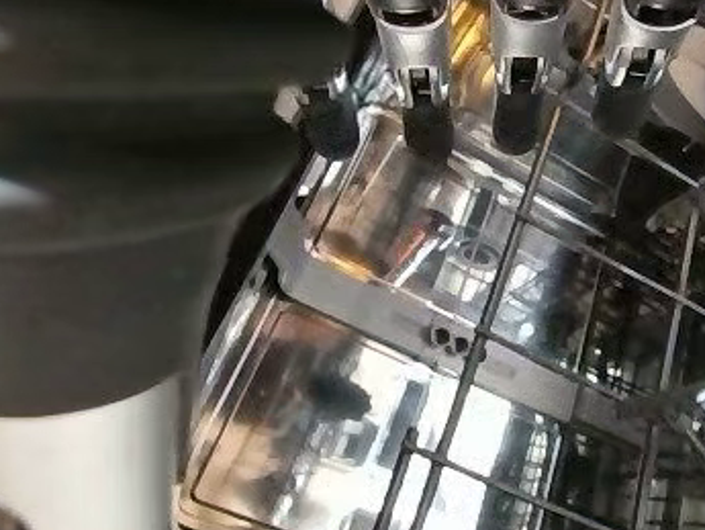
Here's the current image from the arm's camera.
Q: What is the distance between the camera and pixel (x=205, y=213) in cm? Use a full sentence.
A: The camera's distance to pixel (x=205, y=213) comes out to 5.8cm.
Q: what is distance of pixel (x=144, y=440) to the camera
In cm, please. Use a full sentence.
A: Relative to the camera, pixel (x=144, y=440) sits at a depth of 6.7cm.
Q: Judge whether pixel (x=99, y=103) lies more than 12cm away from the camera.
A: no
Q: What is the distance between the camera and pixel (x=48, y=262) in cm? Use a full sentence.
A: The range from the camera to pixel (x=48, y=262) is 5.4cm.
